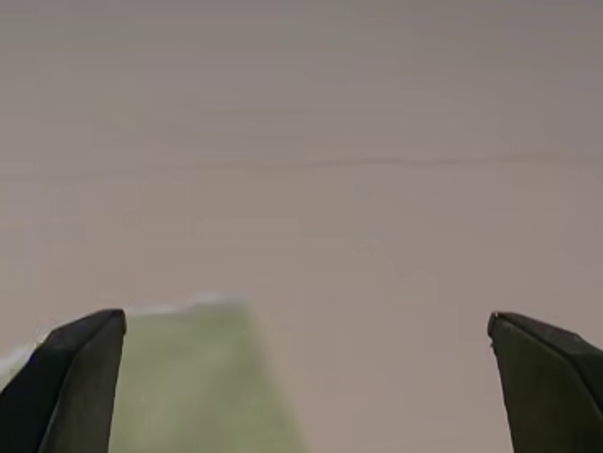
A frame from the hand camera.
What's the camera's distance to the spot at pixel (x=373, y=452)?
0.220 m
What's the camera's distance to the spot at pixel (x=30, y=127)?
0.439 m
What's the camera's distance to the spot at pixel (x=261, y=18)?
0.668 m
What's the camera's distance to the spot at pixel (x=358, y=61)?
0.566 m
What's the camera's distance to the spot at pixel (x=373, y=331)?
0.273 m
